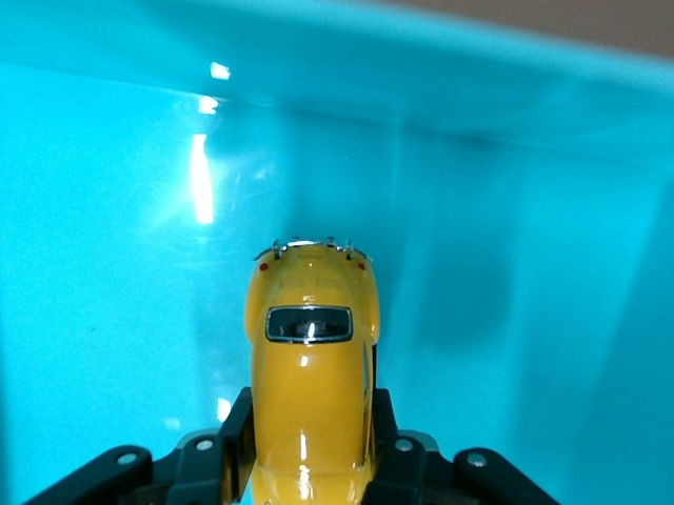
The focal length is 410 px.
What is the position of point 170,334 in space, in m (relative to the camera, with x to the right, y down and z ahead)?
(-0.074, 0.034, 0.178)

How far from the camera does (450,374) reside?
19.6 cm

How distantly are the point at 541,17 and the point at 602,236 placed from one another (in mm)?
99

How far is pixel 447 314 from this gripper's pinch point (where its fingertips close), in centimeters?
7.4

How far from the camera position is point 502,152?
173 mm

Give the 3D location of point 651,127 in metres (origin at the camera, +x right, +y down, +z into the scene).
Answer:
(0.114, -0.047, 0.148)

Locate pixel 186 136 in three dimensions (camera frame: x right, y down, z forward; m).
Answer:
(-0.059, -0.047, 0.158)

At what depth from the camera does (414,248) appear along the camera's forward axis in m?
0.178

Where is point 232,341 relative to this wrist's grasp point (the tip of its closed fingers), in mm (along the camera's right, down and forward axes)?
(-38, -25, 17)

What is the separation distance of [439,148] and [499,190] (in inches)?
1.30

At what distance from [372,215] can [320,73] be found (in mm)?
60

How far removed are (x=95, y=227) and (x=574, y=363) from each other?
22.8 cm

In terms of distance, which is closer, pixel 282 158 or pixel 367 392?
pixel 367 392

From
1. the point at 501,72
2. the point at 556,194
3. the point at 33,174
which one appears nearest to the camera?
the point at 501,72

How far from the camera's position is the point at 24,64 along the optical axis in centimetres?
14.5

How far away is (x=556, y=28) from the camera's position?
0.156 m

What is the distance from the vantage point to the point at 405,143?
6.58 inches

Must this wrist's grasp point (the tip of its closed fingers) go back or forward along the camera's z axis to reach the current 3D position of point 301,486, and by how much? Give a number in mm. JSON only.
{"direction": "back", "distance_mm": 41}

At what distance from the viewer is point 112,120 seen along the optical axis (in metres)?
0.153

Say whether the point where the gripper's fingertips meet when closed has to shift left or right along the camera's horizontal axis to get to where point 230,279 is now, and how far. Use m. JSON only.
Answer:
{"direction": "left", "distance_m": 0.037}

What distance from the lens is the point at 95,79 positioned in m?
0.149

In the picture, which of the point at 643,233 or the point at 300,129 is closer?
the point at 300,129

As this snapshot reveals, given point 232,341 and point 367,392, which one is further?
point 232,341

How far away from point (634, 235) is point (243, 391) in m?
0.189

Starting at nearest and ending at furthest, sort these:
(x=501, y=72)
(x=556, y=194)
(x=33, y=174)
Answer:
1. (x=501, y=72)
2. (x=33, y=174)
3. (x=556, y=194)

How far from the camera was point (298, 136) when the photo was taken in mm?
162

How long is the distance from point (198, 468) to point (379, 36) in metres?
0.130
